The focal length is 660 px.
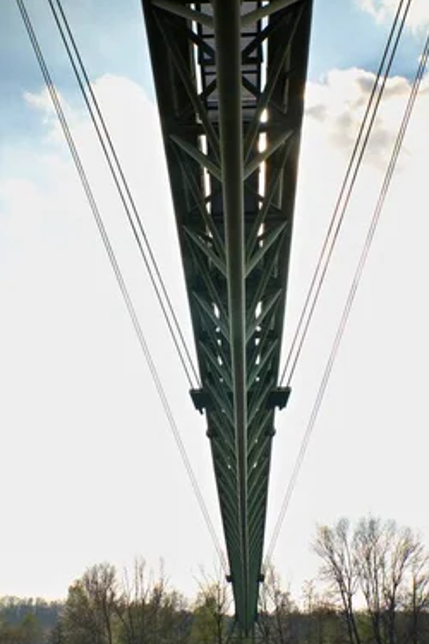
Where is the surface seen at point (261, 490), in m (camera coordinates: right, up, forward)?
(1.90, -6.70, 26.84)

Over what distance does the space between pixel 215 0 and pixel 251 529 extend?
93.1ft

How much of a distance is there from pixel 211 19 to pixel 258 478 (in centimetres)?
2111

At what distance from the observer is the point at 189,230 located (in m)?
10.0

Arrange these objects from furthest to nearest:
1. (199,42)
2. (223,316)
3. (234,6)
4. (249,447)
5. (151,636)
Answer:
1. (151,636)
2. (249,447)
3. (223,316)
4. (199,42)
5. (234,6)

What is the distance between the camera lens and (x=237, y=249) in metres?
8.59

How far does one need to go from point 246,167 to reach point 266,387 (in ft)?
32.1

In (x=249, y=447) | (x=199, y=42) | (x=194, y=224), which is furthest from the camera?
(x=249, y=447)

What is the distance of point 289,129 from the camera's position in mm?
7949

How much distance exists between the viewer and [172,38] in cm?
676

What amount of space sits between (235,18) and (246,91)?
2.86 m

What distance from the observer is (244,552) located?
101 ft

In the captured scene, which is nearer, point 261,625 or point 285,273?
point 285,273

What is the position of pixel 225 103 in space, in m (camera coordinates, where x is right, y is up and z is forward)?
(0.11, 2.08, 6.16)

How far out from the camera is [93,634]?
50836 millimetres

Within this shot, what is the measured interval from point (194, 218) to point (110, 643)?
45405 millimetres

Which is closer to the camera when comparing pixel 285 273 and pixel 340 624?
pixel 285 273

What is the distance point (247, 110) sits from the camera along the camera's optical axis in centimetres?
845

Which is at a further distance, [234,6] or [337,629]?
[337,629]

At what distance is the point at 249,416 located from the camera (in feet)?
57.1

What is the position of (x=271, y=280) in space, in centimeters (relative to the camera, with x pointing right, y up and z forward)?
(107, 78, 1213)

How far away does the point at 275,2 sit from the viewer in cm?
594

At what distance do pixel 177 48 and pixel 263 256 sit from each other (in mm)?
4239
